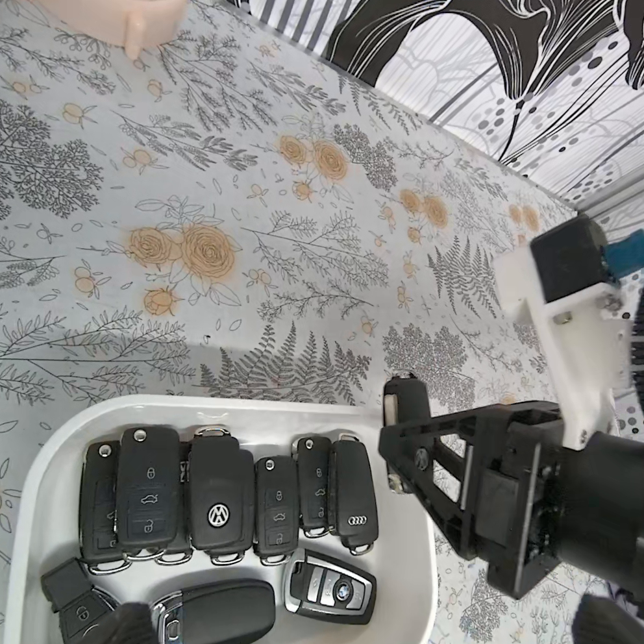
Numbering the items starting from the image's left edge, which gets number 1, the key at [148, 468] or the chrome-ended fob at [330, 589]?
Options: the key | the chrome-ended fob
the key
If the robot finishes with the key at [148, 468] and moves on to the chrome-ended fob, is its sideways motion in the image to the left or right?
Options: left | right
right
